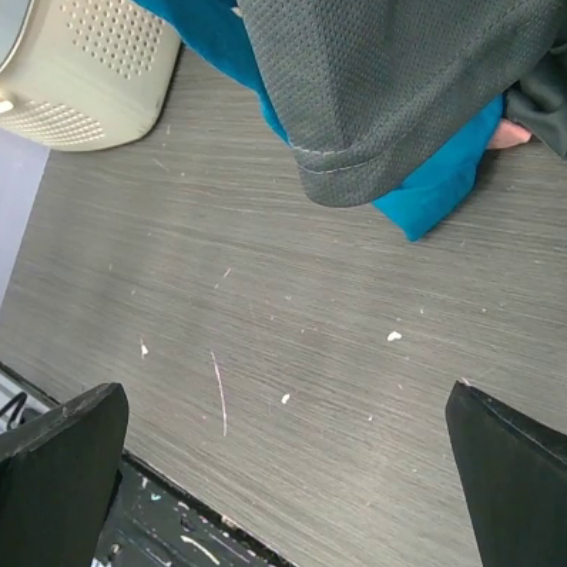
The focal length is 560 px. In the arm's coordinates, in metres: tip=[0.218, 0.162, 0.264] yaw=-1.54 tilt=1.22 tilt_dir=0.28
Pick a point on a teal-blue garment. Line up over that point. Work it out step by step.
Teal-blue garment: at (197, 7)
Going straight down, the gripper lands at: (522, 444)
Offset right in the picture: about -0.025 m
Offset up in the picture: about 0.131 m
Picture right, in the arm's axes = (cos(yaw), sin(yaw)) = (cos(-1.54), sin(-1.54)) = (0.031, -1.000)
Picture up, in the arm's axes = (-sin(yaw), cos(yaw)) = (1.000, 0.031)
Move = offset right * picture right + offset up * picture up = -0.025 * (0.031, -1.000) + 0.131 * (1.000, 0.031) = (0.130, 0.029) m
New position = tip + move = (0.218, 0.162) + (0.130, 0.029) = (0.348, 0.191) m
Length of the move = sqrt(0.130^2 + 0.029^2) = 0.133 m
Lined up already (within 0.02 m)? 0.133 >= 0.02, so no
